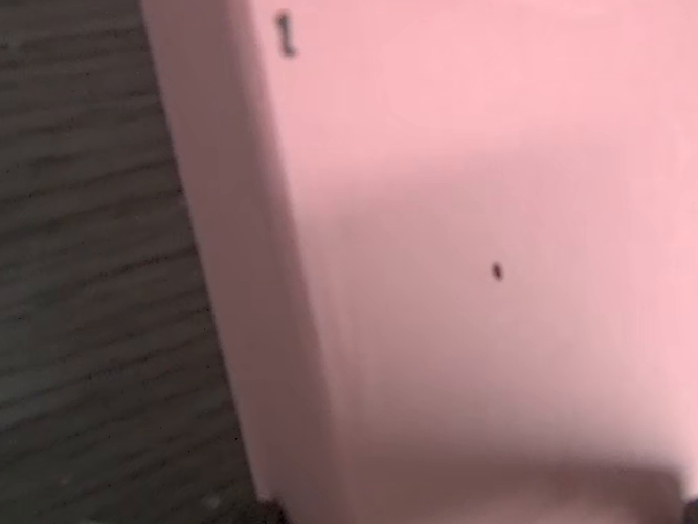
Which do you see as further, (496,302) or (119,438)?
(119,438)

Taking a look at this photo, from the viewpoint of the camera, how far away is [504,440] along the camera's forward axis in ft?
0.258

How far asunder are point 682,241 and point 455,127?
38 mm

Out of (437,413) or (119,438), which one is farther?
(119,438)

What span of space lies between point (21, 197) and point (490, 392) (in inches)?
2.28

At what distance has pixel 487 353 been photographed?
2.93 inches

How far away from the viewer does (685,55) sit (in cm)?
7.7

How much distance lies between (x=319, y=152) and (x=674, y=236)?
48mm

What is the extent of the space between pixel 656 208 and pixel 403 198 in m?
0.035

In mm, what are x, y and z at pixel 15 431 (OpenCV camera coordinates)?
(-38, 18, 97)

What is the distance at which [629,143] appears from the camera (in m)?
0.076

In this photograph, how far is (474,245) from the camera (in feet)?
0.231

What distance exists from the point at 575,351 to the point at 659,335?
0.015 meters

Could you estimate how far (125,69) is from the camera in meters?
0.090

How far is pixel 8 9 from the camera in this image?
84mm

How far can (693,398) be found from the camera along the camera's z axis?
0.091 meters

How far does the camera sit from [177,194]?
97 mm

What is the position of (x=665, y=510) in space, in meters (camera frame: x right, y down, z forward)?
(0.043, 0.031, 0.094)

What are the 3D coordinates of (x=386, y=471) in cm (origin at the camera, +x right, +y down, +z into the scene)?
(0.5, 1.9, 7.3)

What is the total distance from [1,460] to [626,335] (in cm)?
7.6

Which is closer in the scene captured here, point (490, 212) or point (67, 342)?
point (490, 212)
